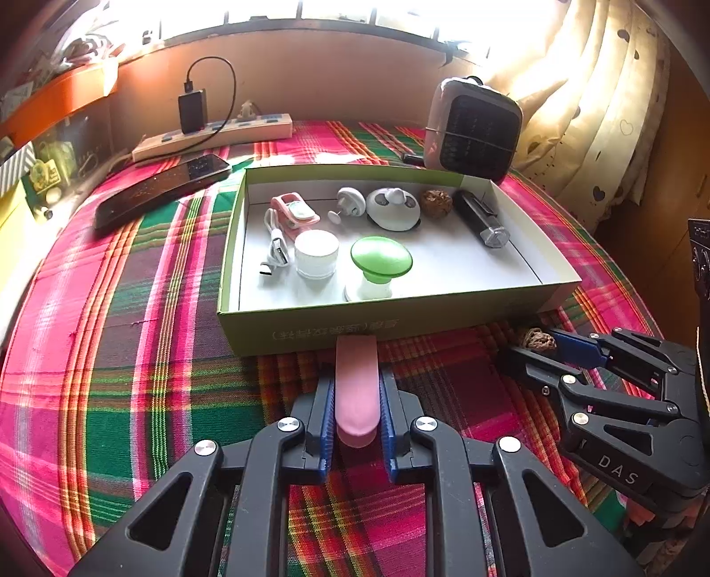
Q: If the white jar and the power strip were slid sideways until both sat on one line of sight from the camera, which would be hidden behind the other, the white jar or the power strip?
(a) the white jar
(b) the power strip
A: (b) the power strip
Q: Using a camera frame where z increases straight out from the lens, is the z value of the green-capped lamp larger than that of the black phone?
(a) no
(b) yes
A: (a) no
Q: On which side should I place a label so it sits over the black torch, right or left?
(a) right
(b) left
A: (a) right
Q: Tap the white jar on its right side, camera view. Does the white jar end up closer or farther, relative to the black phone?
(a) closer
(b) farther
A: (a) closer
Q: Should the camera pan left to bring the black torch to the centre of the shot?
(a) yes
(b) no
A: (b) no
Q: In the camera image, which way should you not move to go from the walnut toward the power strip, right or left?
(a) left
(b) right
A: (b) right
